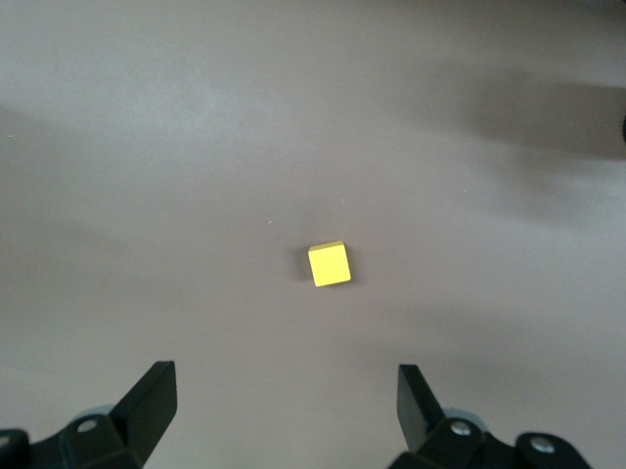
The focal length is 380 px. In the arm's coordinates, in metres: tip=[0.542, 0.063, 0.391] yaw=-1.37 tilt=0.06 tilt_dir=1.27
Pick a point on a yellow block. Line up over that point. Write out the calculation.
Yellow block: pixel (329, 259)
Going straight down, the gripper lands at: (319, 257)
Error right in the image ≈ 0.013 m
Error up in the image ≈ -0.002 m
Image right, in the arm's axes = (cos(yaw), sin(yaw)) = (cos(-1.37), sin(-1.37)) = (0.199, -0.980)
Image up, in the arm's axes = (-sin(yaw), cos(yaw)) = (0.980, 0.199)
Move = error right · image right + error up · image up = 0.013 · (0.199, -0.980) + (-0.002) · (0.980, 0.199) = (0.001, -0.013) m
Goal = tip + move = (0.542, 0.063) + (0.001, -0.013) = (0.543, 0.050) m
Length of the move = √(0.001² + (-0.013)²) = 0.013 m
Lined up to begin with (within 0.02 m)? 0.013 < 0.02, so yes
